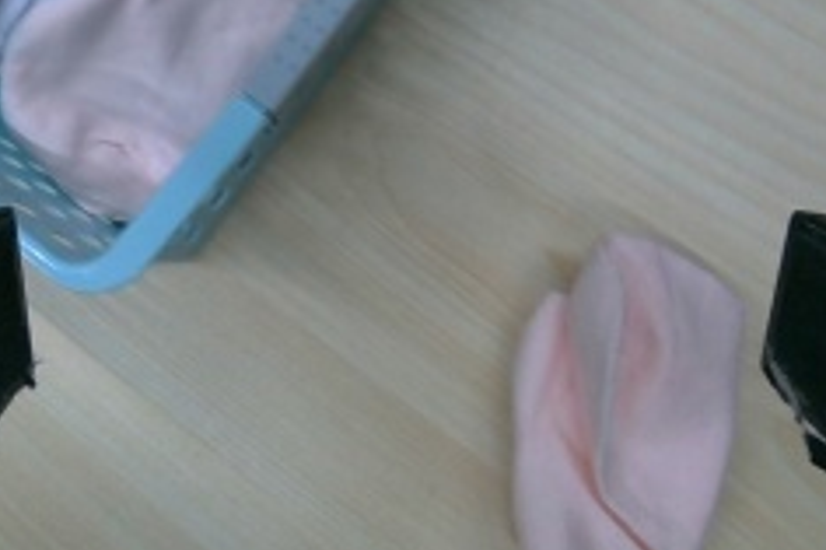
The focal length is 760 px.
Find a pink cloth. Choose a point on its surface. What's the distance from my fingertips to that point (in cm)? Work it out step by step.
Where the fingertips would meet: pixel (383, 243), depth ≈ 11.2 cm
Pink cloth: pixel (631, 345), depth ≈ 24.8 cm
Forward = object depth − fingertip depth = 24.8 − 11.2 = 13.6 cm
Right of the fingertips ≈ 9.2 cm
Down from the fingertips ≈ 4.3 cm
Total distance = √(forward² + right² + down²) = √(13.6² + 9.2² + 4.3²) = 17.0 cm
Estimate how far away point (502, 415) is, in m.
0.253
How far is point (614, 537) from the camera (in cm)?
24.3
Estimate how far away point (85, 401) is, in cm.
27.2
